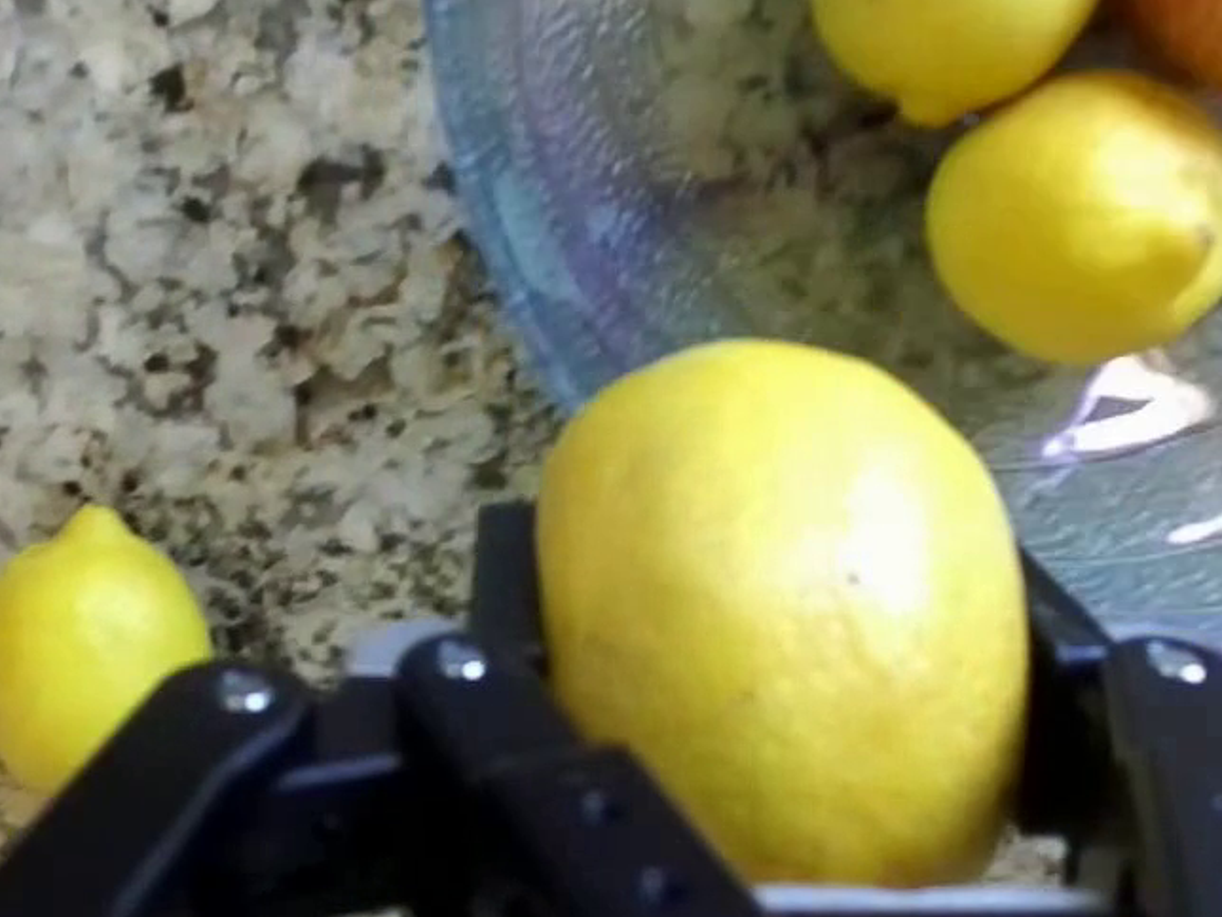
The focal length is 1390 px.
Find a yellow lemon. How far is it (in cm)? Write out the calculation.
Pixel: (782, 612)
Edges: (543, 613), (1027, 613)
Size in the image = 1027 − 543 = 484 px
Real size ≈ 4.8 cm
Depth = focal length × real size / size in the image = 1390 × 4.8 / 484 = 13.8 cm
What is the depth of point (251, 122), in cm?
32.7
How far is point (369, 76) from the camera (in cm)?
32.5
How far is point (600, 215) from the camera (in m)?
0.278
